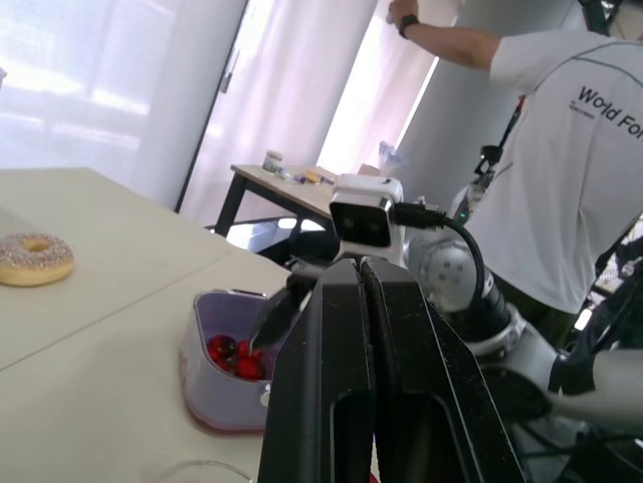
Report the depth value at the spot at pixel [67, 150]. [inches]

36.0 inches

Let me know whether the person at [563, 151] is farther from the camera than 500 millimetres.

yes

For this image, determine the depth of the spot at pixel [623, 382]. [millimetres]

305 millimetres

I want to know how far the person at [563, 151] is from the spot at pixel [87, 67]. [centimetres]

105.7 centimetres

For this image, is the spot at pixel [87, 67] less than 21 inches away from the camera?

no

